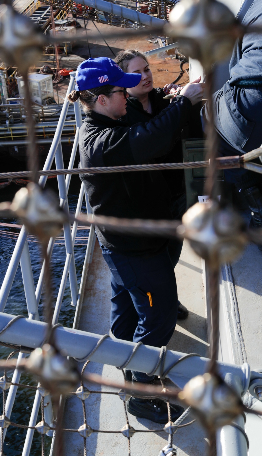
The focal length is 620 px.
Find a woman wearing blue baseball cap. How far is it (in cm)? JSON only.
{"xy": [131, 199], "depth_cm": 251.1}
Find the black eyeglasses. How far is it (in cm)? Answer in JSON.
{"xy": [112, 92], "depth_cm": 249.9}
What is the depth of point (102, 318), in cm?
323.9
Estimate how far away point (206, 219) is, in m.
1.339
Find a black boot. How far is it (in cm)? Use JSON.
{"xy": [153, 409], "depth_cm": 268.1}
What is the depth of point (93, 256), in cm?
375.4
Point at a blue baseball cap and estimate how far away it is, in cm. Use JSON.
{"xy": [103, 74], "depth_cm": 249.8}
